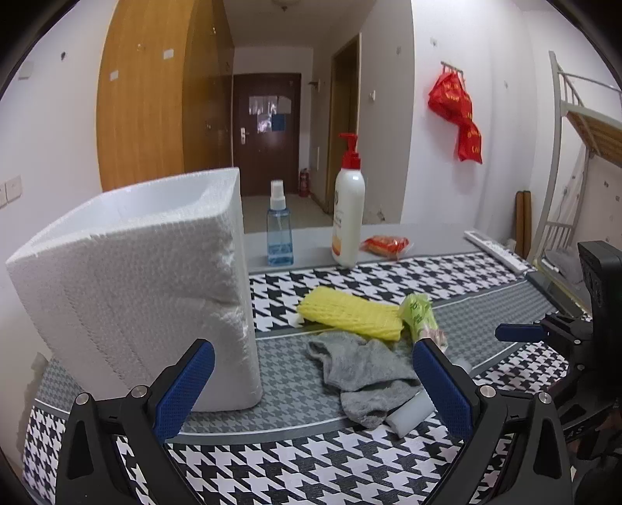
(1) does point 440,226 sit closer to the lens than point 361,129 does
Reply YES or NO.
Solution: YES
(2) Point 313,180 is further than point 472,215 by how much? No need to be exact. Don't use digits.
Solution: one hundred eighty-seven centimetres
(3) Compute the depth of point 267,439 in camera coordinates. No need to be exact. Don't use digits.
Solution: fifteen centimetres
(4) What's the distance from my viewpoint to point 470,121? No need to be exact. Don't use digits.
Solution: one hundred three centimetres
